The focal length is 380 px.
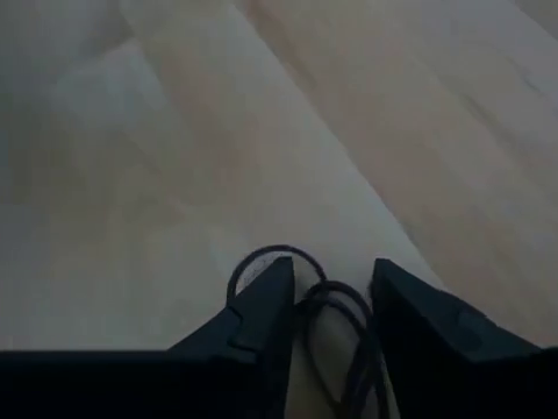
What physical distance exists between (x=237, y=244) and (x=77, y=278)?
54 mm

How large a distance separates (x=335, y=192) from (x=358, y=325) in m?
0.041

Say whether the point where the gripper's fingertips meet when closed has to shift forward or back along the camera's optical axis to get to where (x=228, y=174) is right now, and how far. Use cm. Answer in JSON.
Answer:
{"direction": "forward", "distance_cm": 2.1}

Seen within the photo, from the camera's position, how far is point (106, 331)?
0.383 feet

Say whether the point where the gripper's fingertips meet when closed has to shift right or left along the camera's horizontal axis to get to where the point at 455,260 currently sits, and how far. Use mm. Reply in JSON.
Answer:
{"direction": "right", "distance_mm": 36}

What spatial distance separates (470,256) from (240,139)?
83 mm

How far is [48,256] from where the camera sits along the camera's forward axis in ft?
0.422

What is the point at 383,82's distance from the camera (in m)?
0.132

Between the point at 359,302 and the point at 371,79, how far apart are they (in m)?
0.078

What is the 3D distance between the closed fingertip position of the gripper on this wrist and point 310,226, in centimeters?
1.8

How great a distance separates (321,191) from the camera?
12.2 cm

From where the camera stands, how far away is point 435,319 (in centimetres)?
6.6

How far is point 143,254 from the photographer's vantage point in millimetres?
124

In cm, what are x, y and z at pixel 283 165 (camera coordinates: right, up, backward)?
(0.2, 1.5, -12.7)

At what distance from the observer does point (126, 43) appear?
157 millimetres

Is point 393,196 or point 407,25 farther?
point 407,25

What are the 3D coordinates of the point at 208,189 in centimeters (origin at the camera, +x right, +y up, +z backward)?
(-2.3, 0.7, -12.8)

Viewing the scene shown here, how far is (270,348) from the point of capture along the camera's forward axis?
0.221ft

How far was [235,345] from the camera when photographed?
0.198 ft

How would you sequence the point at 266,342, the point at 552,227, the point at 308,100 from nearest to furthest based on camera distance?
the point at 266,342, the point at 552,227, the point at 308,100

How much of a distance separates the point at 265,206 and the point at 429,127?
0.060 meters

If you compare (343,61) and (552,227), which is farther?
(343,61)

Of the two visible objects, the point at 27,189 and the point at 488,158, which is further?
the point at 27,189

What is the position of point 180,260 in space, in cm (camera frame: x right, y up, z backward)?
(-3.1, -1.6, -12.1)

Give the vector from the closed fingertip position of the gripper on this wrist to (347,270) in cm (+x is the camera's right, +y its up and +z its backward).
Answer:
(0.5, 0.1, -0.3)

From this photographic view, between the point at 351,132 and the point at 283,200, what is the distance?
0.033 metres

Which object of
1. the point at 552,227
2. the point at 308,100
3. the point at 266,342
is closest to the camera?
the point at 266,342
